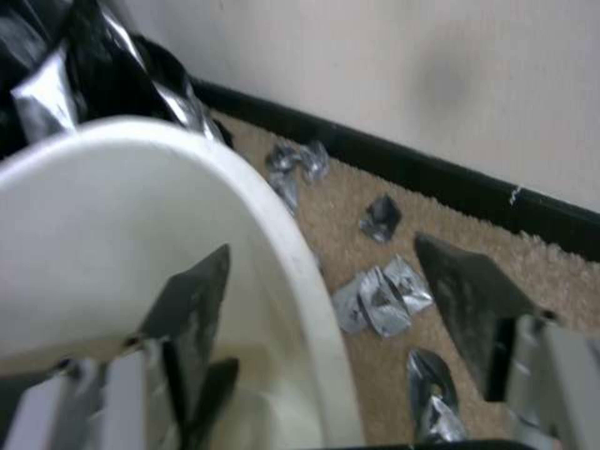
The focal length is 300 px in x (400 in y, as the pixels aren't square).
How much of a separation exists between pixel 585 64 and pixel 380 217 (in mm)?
229

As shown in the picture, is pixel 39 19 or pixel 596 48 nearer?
pixel 596 48

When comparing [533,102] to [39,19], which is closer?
[533,102]

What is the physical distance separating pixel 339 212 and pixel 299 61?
170 mm

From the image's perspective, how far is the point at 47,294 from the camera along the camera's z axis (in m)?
0.202

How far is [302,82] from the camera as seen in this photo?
0.449m

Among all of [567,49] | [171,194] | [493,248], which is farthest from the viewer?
[493,248]

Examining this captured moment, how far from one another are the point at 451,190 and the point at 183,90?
386 millimetres

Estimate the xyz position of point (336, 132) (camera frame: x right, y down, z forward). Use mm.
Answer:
(58, -108, 466)

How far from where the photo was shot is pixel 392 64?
1.156 feet

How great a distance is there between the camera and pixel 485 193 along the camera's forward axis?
0.381m

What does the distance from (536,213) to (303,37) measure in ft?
1.089

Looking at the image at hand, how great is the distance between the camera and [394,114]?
0.399 m

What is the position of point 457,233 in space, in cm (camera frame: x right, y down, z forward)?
(20.1, 0.7, 38.0)

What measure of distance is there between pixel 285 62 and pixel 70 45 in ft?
0.953

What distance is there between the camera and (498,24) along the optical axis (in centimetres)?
27.1

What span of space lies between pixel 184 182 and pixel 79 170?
6.7cm

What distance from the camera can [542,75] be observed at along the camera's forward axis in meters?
0.278

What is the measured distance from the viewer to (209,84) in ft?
1.876

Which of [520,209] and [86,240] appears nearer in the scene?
[86,240]

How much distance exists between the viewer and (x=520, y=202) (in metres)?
0.365

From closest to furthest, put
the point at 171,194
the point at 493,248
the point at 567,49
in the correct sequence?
the point at 171,194
the point at 567,49
the point at 493,248

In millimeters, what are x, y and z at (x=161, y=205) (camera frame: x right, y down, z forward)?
(-89, -10, 195)
